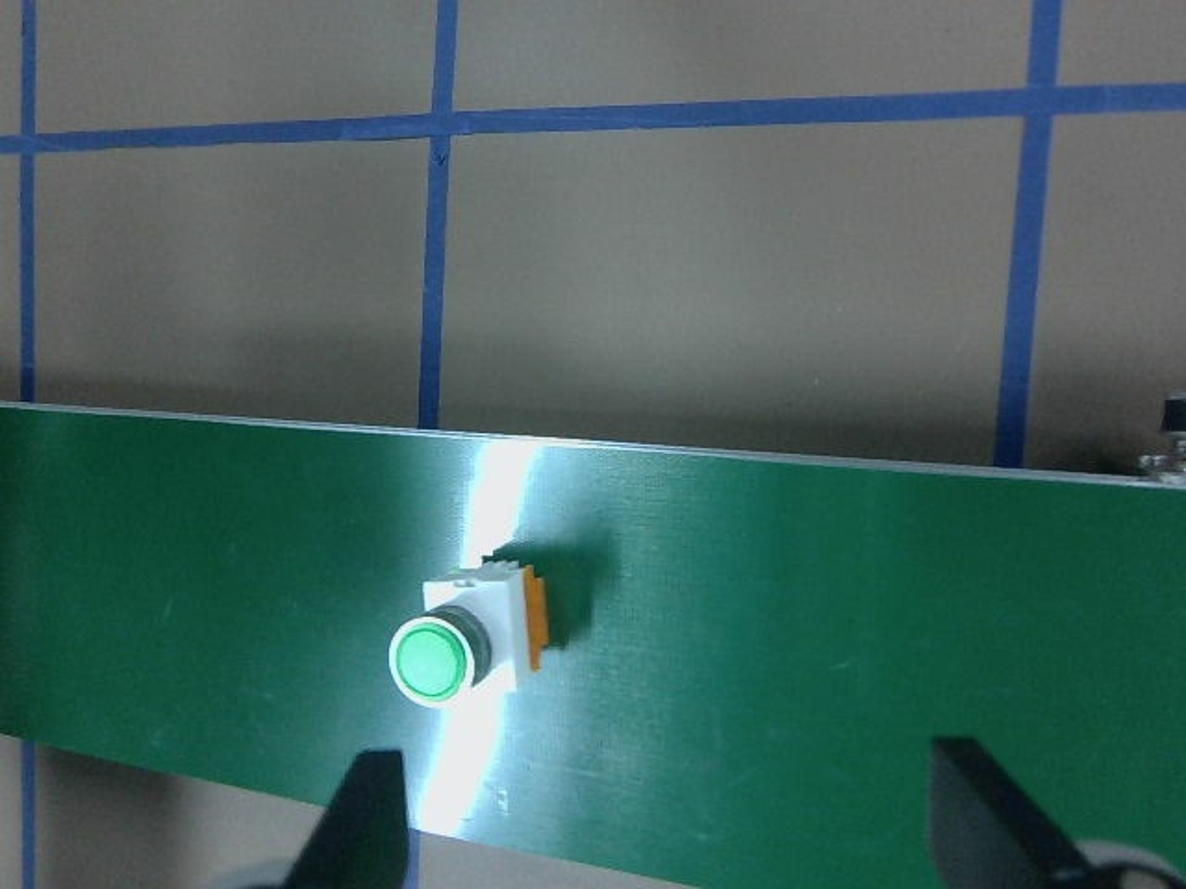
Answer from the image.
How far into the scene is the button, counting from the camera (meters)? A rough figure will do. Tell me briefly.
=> Somewhere near 0.27m.
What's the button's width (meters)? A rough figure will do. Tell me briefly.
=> Roughly 0.03m.
